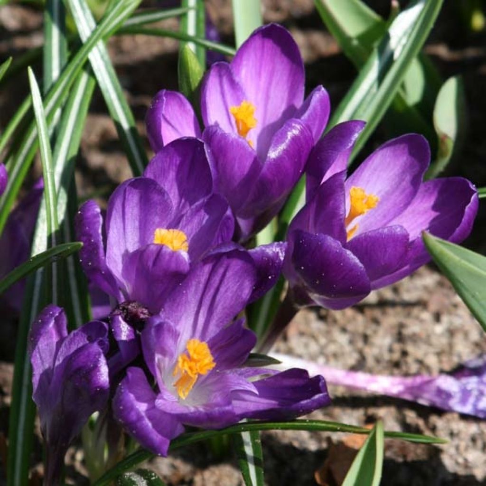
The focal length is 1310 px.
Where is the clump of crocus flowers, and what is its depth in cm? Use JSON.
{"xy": [213, 266], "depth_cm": 35.0}
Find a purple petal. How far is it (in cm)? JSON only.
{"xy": [269, 80], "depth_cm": 41.0}
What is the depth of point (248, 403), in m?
0.353
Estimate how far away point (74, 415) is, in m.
0.353
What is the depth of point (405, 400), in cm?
48.4
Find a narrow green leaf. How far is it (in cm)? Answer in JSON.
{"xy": [178, 36], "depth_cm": 46.9}
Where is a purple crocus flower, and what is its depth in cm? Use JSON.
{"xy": [208, 362], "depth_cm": 35.5}
